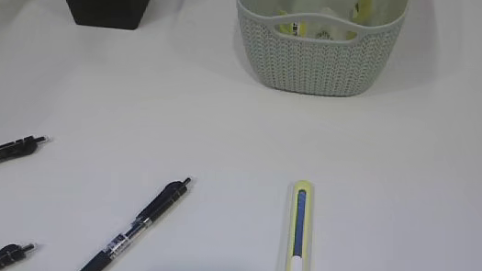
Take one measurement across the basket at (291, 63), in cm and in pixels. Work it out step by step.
Actual span ≈ 13.3 cm
Opposite edges: (244, 45), (393, 45)
Span in the image = 393 - 244 = 149 px
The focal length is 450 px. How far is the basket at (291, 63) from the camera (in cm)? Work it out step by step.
Depth = focal length × actual span / span in the image = 450 × 13.3 / 149 = 40.2 cm
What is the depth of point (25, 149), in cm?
41.7
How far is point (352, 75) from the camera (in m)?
0.415
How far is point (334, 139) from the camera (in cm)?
42.2
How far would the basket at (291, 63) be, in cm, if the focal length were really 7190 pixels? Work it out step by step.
Depth = focal length × actual span / span in the image = 7190 × 13.3 / 149 = 641.8 cm
